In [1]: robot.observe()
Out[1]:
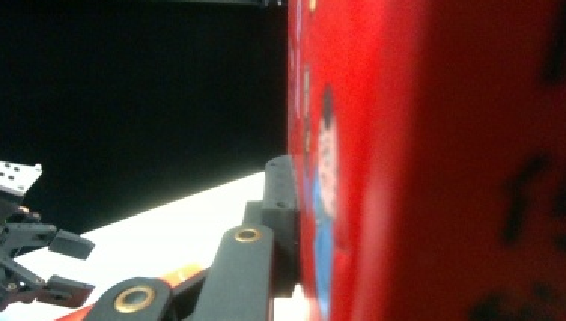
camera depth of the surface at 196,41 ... 1.27 metres.
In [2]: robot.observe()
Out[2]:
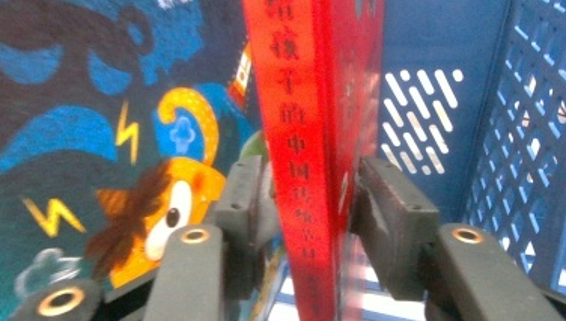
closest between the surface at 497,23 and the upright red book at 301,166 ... The upright red book at 301,166.
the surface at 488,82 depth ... 0.21 metres.
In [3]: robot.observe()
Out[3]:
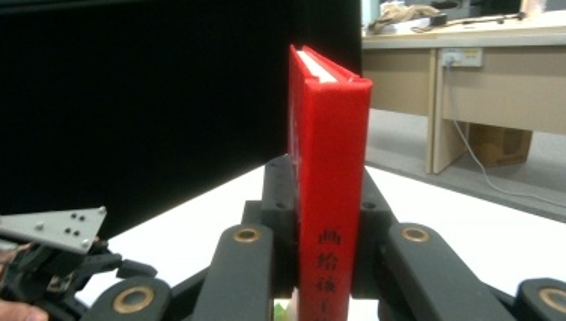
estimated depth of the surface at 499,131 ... 1.72 metres.
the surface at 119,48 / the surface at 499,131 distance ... 1.82 metres.
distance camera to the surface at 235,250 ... 0.07 metres.
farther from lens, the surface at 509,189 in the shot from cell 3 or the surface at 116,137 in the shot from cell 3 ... The surface at 509,189 in the shot from cell 3.
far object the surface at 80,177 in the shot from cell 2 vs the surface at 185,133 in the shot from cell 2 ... The surface at 185,133 in the shot from cell 2.
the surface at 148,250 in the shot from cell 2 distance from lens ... 0.13 metres.
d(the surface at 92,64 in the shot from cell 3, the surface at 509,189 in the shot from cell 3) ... 1.85 metres.
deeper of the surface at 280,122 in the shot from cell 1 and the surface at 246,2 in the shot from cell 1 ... The surface at 280,122 in the shot from cell 1.
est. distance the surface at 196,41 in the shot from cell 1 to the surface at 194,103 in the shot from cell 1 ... 0.24 metres.
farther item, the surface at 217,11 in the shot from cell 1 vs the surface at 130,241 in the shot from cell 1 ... The surface at 217,11 in the shot from cell 1.
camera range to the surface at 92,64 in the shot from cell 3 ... 1.08 metres.
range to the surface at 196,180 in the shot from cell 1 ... 1.42 metres.
